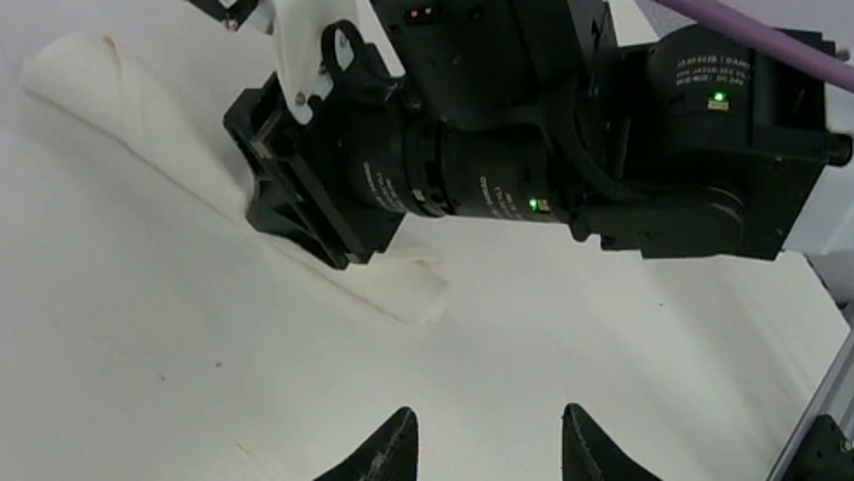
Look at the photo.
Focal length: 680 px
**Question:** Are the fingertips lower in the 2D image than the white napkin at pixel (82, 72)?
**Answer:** yes

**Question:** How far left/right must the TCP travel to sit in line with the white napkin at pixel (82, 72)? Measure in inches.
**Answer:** left: 8.4 in

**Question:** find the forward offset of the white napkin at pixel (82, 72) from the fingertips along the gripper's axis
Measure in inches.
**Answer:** ~9.8 in

